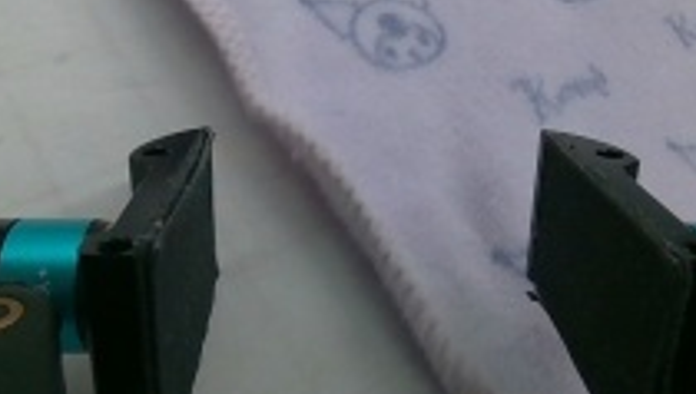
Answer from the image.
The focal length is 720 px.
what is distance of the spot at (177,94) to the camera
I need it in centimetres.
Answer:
It's roughly 12.1cm from the lens.
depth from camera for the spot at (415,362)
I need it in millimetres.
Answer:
Around 105mm.
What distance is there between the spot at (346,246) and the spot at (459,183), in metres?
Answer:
roughly 0.023m
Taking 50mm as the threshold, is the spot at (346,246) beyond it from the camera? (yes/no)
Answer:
Yes.
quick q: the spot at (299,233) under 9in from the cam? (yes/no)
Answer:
Yes.
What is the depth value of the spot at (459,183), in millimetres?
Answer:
Approximately 117mm.
